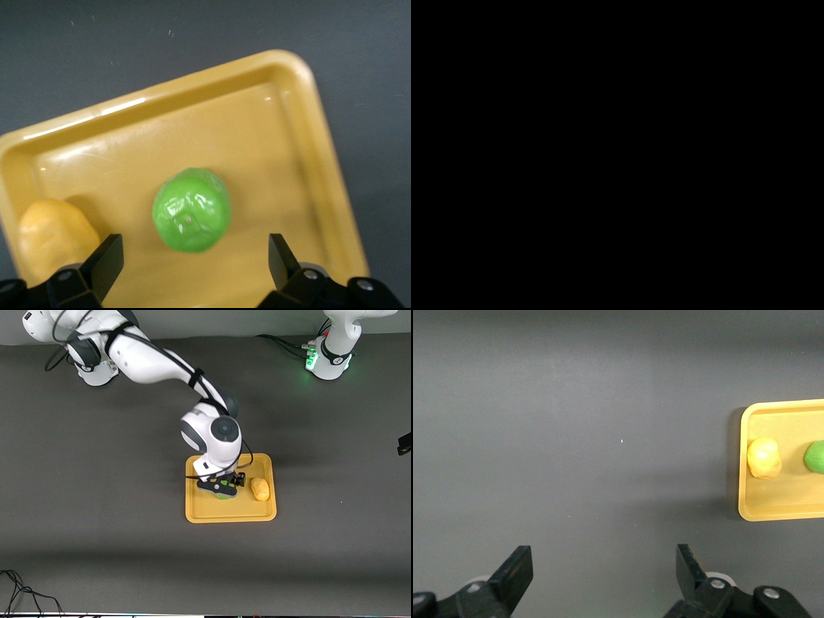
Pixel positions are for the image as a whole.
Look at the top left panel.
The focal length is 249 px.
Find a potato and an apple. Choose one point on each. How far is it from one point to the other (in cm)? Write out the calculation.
Potato: at (55, 235), depth: about 21.2 cm
Apple: at (191, 209), depth: about 18.9 cm
Gap in the image plane: about 12.2 cm
Depth gap = 21.2 - 18.9 = 2.3 cm
Distance = sqrt(gap in the image plane^2 + depth gap^2) = sqrt(12.2^2 + 2.3^2) = 12.4 cm
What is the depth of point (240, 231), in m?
0.268
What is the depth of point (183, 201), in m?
0.190
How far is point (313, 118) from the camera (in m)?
0.236
